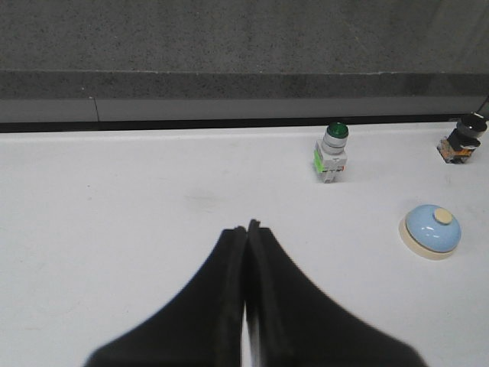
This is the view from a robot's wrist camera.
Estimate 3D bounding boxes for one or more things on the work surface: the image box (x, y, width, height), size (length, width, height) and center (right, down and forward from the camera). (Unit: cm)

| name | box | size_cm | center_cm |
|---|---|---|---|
| blue round button | [406, 204, 55, 49] | [5.5, 4.1, 4.3] | [20.7, 5.4, 42.6] |

